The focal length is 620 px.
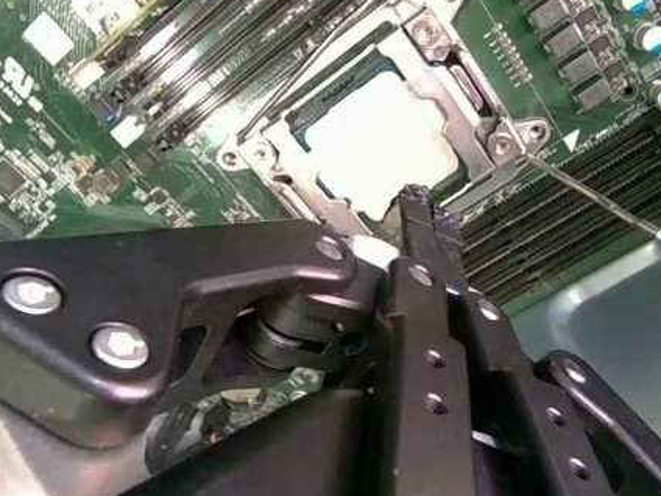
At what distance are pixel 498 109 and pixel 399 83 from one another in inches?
1.34

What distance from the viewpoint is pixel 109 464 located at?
0.231 ft

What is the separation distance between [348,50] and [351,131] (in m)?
0.026

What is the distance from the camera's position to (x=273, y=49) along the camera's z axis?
0.205 metres

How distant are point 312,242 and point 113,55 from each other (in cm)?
13.0

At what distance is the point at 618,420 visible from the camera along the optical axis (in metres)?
0.104

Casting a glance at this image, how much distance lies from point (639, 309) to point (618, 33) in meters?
0.095

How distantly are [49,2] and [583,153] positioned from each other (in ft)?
0.610

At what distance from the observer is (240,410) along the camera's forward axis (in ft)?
0.929

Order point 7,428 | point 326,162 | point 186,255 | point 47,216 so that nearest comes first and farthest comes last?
point 7,428, point 186,255, point 326,162, point 47,216

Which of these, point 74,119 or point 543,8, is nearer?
point 543,8

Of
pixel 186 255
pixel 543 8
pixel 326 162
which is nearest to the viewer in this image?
pixel 186 255

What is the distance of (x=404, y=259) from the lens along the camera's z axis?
0.122 meters

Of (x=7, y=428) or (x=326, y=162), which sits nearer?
(x=7, y=428)

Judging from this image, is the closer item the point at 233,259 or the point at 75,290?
the point at 75,290

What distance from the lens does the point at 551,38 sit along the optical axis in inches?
7.59

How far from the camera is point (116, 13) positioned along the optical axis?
20.8cm

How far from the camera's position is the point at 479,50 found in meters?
0.203

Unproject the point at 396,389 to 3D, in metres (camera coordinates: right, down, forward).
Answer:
(0.009, 0.019, 0.081)

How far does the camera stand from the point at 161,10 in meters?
0.205

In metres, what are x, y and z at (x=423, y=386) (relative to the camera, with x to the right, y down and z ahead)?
(0.013, 0.019, 0.083)

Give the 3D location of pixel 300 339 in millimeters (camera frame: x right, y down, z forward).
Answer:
(-5, 16, 110)

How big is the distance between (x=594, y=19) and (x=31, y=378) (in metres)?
0.193
